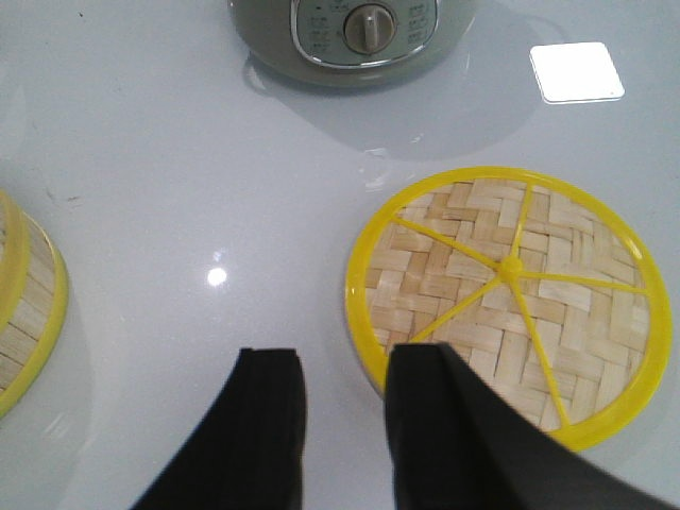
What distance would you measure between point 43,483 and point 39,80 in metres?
0.401

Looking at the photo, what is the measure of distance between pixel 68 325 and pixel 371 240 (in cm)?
23.6

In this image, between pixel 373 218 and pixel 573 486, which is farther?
pixel 373 218

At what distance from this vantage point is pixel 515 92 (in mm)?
498

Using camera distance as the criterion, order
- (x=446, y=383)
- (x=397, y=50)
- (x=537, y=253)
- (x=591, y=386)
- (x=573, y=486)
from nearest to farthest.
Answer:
(x=573, y=486) → (x=446, y=383) → (x=591, y=386) → (x=537, y=253) → (x=397, y=50)

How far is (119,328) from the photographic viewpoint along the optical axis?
0.392 metres

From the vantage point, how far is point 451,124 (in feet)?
1.580

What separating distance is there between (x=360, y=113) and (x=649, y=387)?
320 mm

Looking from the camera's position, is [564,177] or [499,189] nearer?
[499,189]

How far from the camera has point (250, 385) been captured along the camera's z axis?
3.63 inches

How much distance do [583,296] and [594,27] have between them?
0.337 metres

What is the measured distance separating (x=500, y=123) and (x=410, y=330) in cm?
23.4

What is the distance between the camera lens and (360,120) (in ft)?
1.610

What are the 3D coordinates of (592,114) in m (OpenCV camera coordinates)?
(0.232, -0.117, 0.479)

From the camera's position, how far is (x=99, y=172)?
47.4 cm

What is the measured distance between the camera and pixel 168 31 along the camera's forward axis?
57.6 centimetres

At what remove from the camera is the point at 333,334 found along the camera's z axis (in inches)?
15.00

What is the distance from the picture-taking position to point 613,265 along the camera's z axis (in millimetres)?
368

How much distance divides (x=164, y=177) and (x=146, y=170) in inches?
0.79

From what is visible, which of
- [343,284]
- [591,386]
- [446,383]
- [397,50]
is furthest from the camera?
[397,50]

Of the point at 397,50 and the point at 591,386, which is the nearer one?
the point at 591,386

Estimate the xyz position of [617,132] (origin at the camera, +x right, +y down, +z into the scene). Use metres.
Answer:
(0.248, -0.098, 0.466)

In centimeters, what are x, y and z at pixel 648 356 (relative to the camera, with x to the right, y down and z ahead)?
(20.0, 7.3, 33.9)
